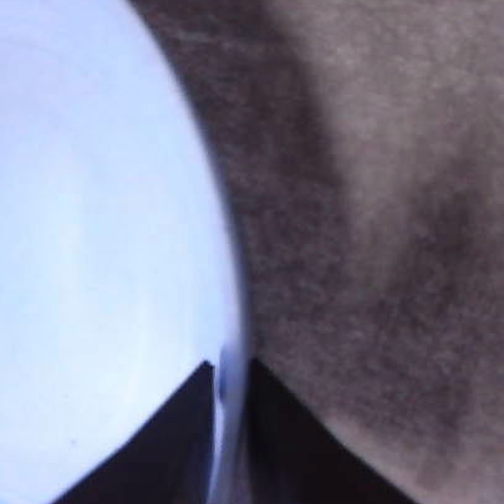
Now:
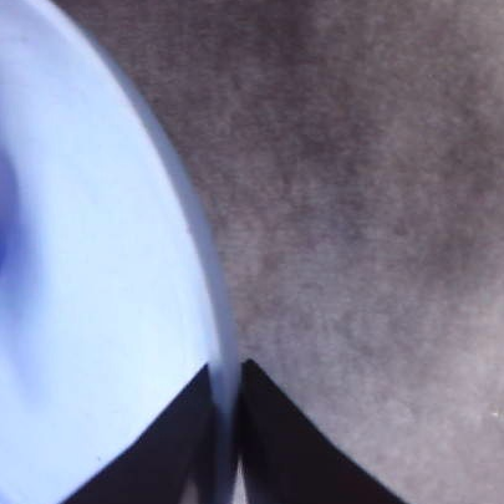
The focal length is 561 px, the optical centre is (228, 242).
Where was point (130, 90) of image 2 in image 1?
moved
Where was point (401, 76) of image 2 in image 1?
[471, 251]
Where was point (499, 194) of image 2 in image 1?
out of view
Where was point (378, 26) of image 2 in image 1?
[446, 159]
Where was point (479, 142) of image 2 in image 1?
out of view
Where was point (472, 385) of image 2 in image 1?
out of view
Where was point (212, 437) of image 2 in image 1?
on the gripper
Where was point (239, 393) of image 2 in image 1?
on the gripper
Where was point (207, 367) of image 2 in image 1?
on the gripper
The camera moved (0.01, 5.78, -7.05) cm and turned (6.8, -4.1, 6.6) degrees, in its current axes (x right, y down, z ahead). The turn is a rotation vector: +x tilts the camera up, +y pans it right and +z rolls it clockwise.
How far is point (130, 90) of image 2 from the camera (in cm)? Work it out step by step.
Same point in image 1: it moved, so can't triangulate
Estimated depth ≈ 10.0 cm
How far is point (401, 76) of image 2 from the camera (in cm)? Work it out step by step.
Same point in image 1: (471, 251)
Lens distortion: small
Corrected for the turn = (471, 251) rotated by (-6.8, 4.1, -6.6) degrees = (525, 288)
Parallax in y = 288 - 76 = 212 px
Pixels from centre = 288 - 242 = 46 px
Depth = (focal length · move down - pixels from centre · move ahead) / parallax = (561 · 5.78 - 46 · (-7.05)) / 212 = (3242.58 - (-324.3)) / 212 = 3566.88 / 212 = 16.8 cm
